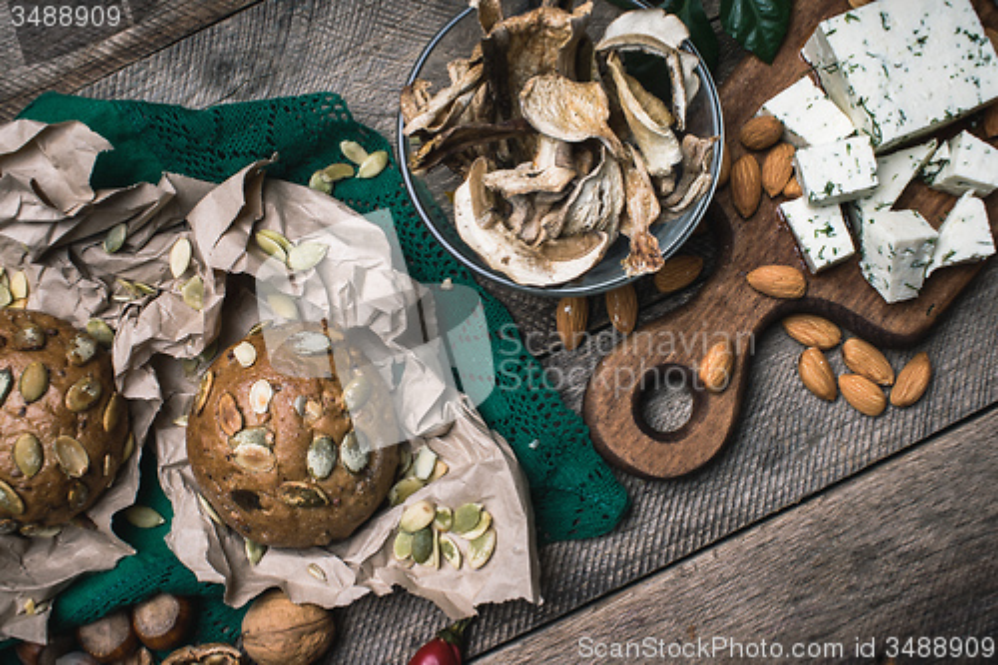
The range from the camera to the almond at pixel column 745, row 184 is 36.3 cm.
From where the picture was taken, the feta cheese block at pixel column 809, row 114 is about 35.8 cm away.
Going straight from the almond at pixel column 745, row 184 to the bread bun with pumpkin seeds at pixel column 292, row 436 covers 19.1 cm.
